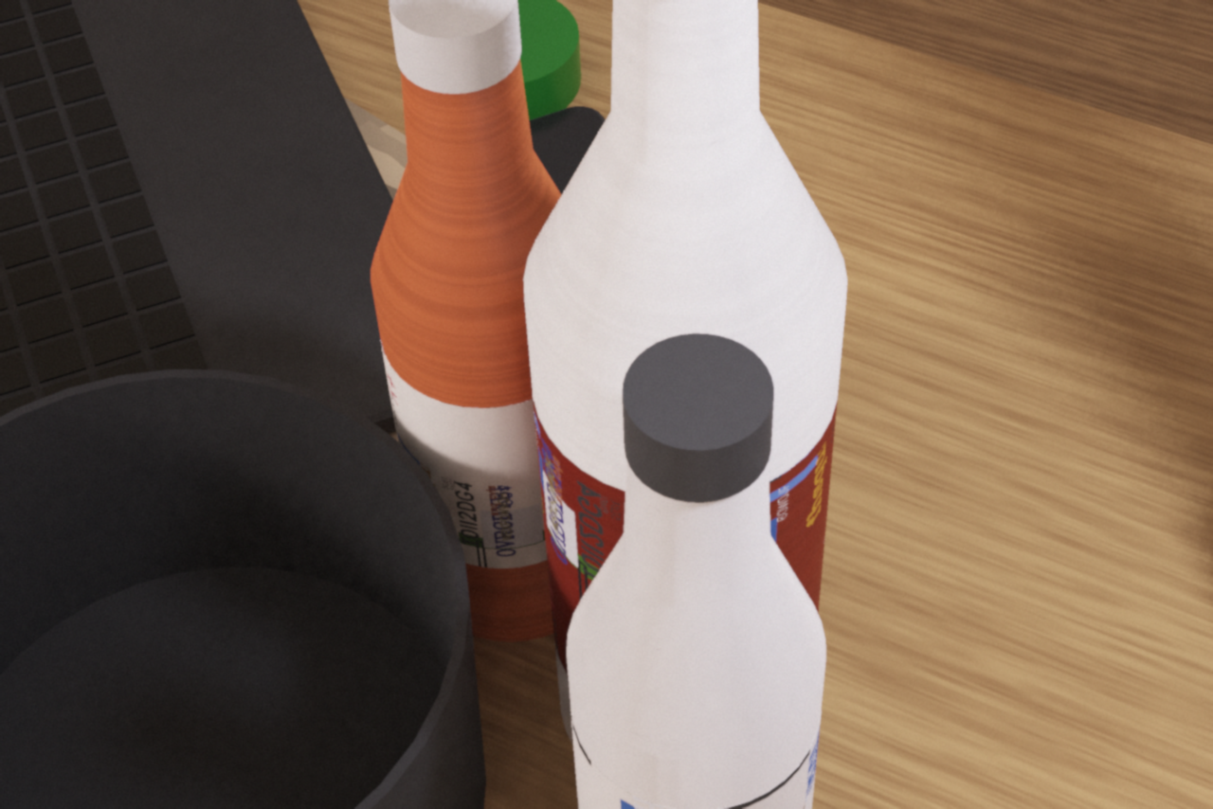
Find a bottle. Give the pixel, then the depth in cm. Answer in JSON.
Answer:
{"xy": [696, 604], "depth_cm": 44.2}

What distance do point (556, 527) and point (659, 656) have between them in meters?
0.091

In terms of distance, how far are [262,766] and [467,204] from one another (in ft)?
0.648

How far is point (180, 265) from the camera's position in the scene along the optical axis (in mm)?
737

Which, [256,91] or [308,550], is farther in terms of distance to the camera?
[256,91]

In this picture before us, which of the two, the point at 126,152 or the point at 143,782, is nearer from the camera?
the point at 143,782

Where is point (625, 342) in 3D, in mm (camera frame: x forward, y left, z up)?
(464, -4, 14)

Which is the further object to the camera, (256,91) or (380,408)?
(256,91)

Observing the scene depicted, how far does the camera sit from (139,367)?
707 millimetres

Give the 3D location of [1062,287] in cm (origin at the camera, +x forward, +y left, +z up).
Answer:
(73.6, -16.1, 4.1)

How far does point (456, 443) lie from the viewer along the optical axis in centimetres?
57.3

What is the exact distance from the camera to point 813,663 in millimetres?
473

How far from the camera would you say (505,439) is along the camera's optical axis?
570 mm

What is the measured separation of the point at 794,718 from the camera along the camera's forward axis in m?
0.470

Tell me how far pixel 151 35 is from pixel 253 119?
0.220 feet

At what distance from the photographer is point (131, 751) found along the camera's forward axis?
0.623m

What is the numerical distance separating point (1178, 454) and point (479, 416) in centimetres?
25.6

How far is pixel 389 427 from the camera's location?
697 millimetres
